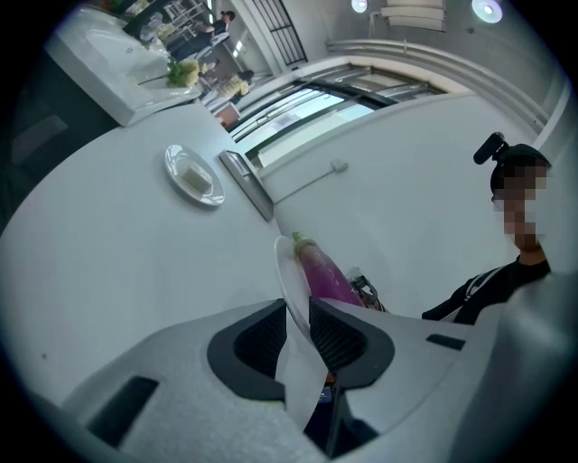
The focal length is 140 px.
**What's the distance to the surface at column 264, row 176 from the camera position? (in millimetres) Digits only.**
1035

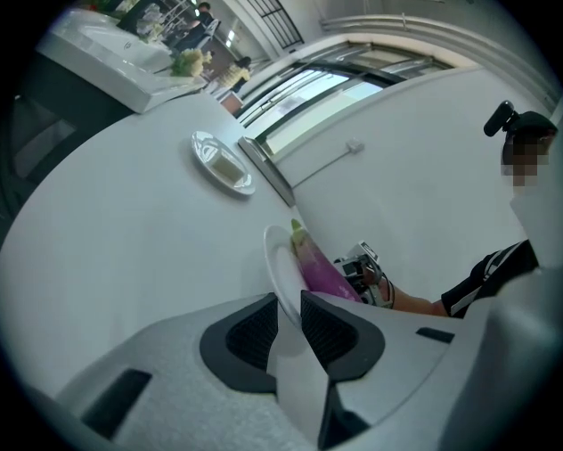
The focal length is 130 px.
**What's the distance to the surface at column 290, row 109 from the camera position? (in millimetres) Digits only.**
1688

